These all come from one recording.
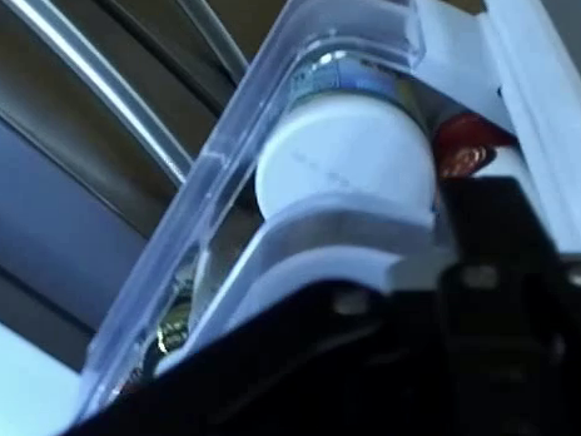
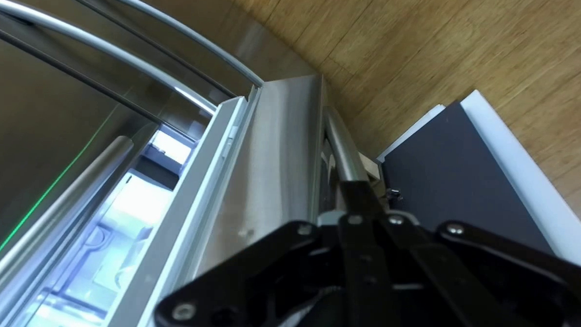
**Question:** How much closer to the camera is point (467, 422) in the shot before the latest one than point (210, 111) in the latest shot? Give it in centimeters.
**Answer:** 60.9 centimeters

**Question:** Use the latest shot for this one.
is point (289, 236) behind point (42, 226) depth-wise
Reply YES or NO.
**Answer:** NO

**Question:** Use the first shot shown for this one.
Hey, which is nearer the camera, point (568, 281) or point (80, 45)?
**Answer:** point (568, 281)

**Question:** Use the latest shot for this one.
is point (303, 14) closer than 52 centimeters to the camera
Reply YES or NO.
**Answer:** NO

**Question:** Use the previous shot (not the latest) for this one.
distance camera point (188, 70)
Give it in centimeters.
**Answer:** 82.7 centimeters

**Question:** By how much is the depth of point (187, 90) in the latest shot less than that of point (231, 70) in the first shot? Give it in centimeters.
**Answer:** 18.6 centimeters

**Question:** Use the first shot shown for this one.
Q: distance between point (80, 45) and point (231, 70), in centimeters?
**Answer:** 28.0 centimeters

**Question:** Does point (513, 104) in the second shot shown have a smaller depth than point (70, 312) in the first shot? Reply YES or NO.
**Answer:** NO

